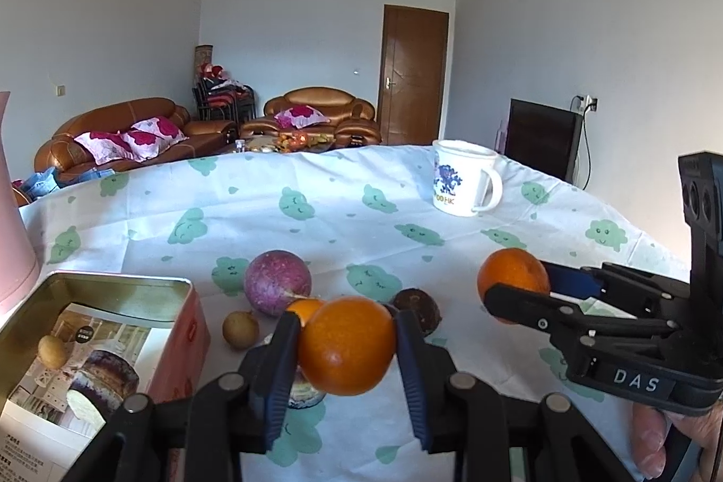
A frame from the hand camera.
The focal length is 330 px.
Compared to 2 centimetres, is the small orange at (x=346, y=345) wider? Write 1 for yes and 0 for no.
1
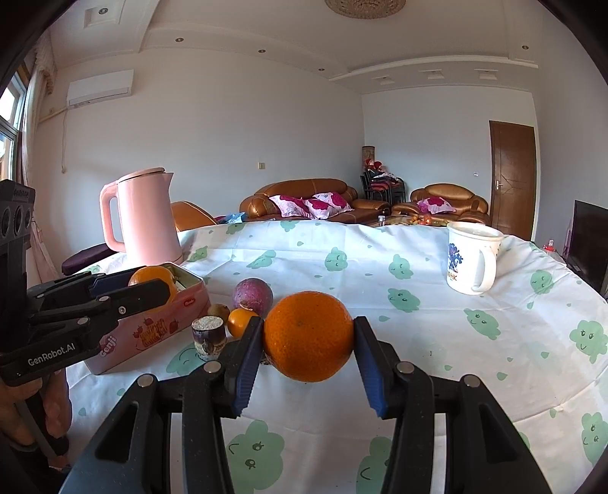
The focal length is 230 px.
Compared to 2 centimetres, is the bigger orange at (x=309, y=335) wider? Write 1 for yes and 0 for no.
1
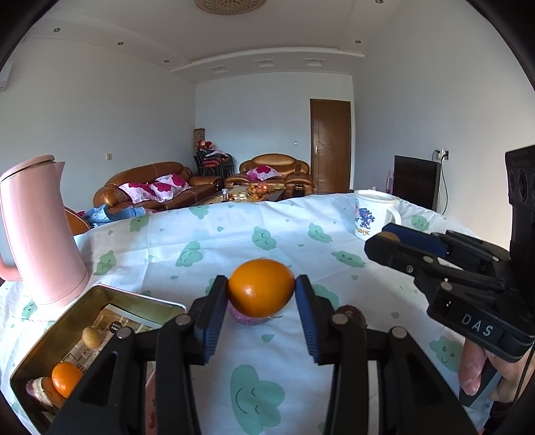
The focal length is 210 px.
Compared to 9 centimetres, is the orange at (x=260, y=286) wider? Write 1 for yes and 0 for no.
0
